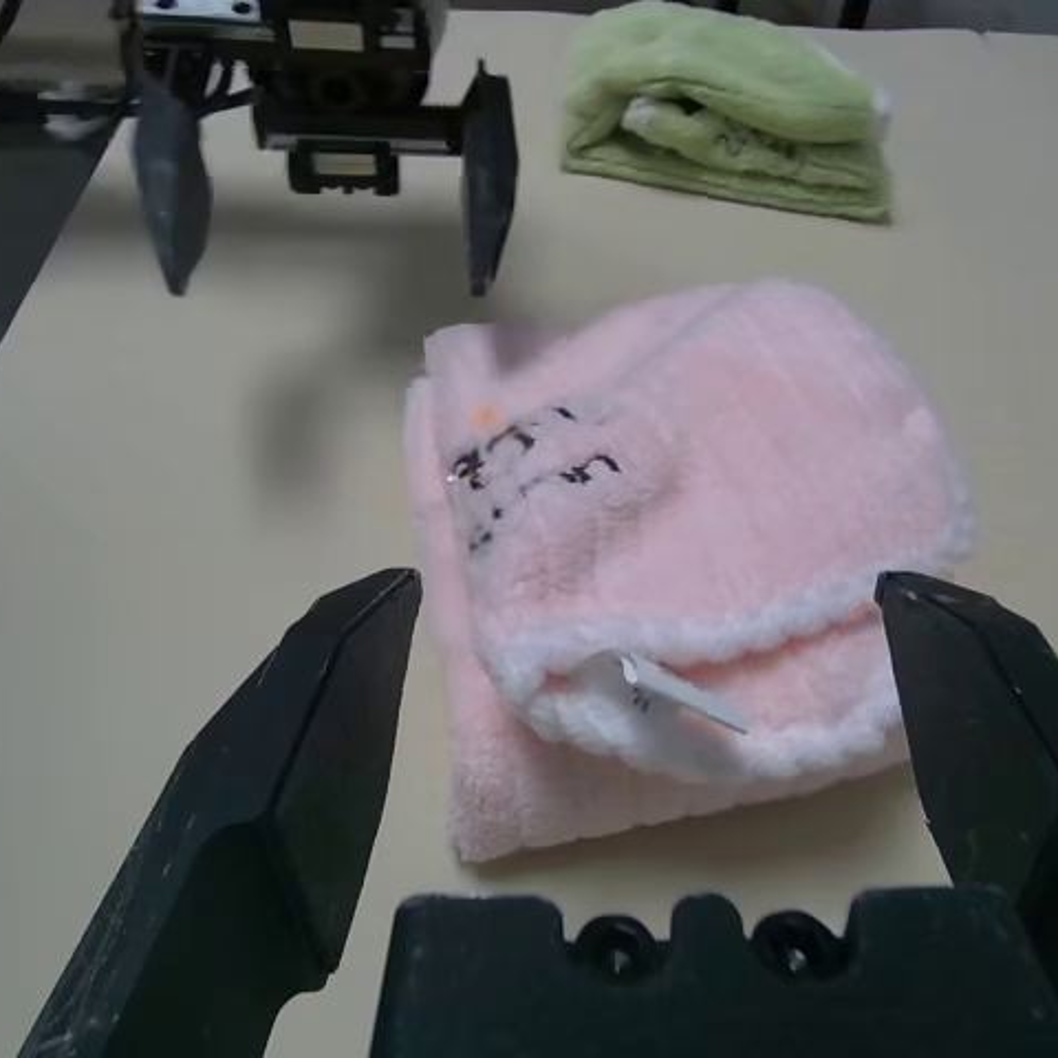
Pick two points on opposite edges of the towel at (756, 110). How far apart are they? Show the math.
Actual size: about 15.5 cm
Edges: (570, 78), (882, 133)
Size in pixels = sqrt((882 - 570)^2 + (133 - 78)^2) = 317 px
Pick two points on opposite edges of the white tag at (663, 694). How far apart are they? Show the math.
Actual size: about 3.5 cm
Edges: (590, 659), (743, 733)
Size in pixels = sqrt((743 - 590)^2 + (733 - 659)^2) = 170 px
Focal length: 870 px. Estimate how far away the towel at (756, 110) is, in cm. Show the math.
Distance from the camera = focal length * actual size / size in pixels = 870 * 15.5 / 317 = 42.5 cm
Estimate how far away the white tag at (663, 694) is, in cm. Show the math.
Distance from the camera = focal length * actual size / size in pixels = 870 * 3.5 / 170 = 17.9 cm
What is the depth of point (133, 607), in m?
0.227
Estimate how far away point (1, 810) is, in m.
0.186
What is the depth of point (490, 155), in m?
0.245
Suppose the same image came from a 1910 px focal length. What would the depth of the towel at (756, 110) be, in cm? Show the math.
Distance from the camera = focal length * actual size / size in pixels = 1910 * 15.5 / 317 = 93.4 cm
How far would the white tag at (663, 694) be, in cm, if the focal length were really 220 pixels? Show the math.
Distance from the camera = focal length * actual size / size in pixels = 220 * 3.5 / 170 = 4.5 cm
